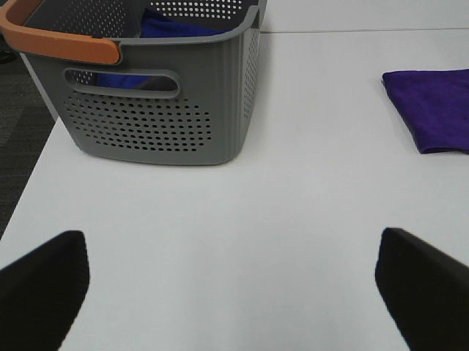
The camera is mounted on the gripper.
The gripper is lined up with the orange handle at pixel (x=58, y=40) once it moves 15.1 cm to the left and 5.6 cm up.
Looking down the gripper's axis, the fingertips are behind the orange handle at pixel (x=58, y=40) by 24.0 cm.
